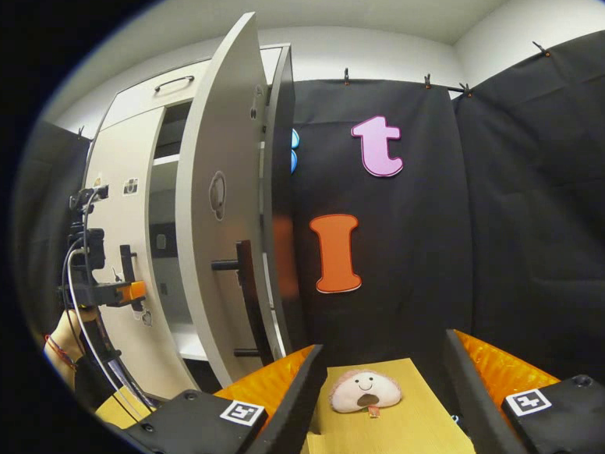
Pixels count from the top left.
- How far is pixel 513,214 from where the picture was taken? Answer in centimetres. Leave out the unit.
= 67.1
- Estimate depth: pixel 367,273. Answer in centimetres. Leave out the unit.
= 85.7
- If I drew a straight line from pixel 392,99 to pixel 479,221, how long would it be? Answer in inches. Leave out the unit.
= 27.6
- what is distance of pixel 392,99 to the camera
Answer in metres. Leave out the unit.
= 0.889
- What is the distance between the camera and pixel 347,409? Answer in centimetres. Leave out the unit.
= 52.9
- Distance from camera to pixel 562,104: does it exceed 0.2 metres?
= Yes
